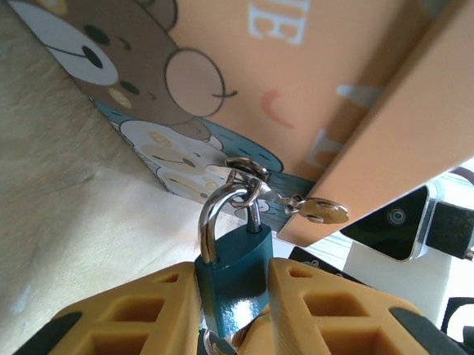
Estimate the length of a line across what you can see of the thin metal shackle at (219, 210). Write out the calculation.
Physical size ≈ 2.0 cm
Edges: (201, 249), (233, 183)
Size in pixels = √((233 - 201)² + (249 - 183)²) = 73 px
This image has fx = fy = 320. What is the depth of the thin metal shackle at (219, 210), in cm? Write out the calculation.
Distance = focal length × physical size / size in pixels = 320 × 2.0 / 73 = 8.8 cm
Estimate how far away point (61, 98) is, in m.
0.072
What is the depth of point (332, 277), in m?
0.077
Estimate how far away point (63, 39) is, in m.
0.057
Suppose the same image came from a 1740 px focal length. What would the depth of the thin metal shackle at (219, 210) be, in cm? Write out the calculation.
Distance = focal length × physical size / size in pixels = 1740 × 2.0 / 73 = 47.7 cm
